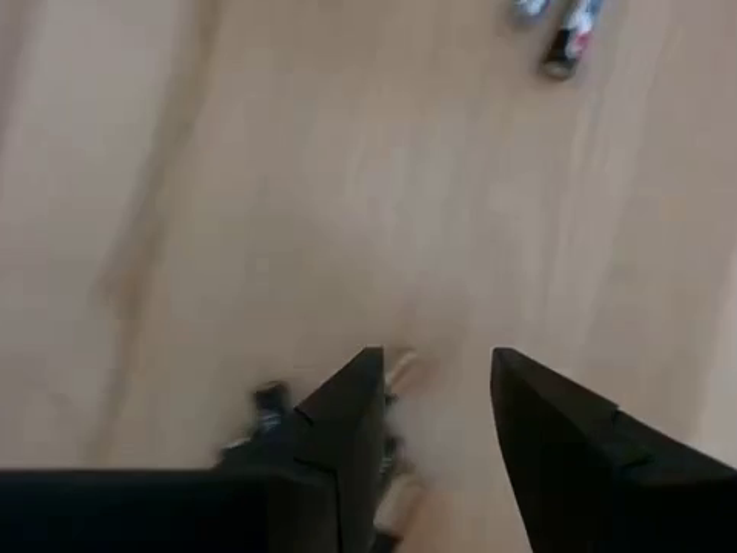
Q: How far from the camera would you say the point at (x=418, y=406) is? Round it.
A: Around 16 centimetres.
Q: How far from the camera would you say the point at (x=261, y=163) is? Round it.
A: Around 15 centimetres.
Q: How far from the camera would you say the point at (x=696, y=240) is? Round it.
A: Around 16 centimetres.
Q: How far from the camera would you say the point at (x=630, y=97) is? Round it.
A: Around 16 centimetres.
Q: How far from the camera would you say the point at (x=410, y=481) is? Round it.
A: Around 16 centimetres.
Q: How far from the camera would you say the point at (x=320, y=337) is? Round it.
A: Around 15 centimetres.
